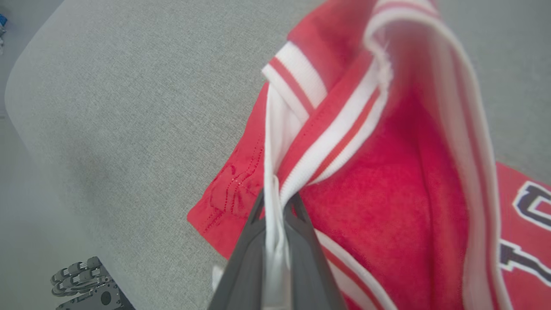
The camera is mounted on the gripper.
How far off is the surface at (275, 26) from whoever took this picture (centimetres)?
Approximately 20.7 cm
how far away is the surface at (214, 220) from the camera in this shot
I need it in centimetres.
Approximately 15.0 cm
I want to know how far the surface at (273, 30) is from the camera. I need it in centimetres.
Approximately 20.5 cm
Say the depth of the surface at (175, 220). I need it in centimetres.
Approximately 17.1 cm
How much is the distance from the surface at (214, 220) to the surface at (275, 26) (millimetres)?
Approximately 185 mm
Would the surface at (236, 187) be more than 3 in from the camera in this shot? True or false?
True
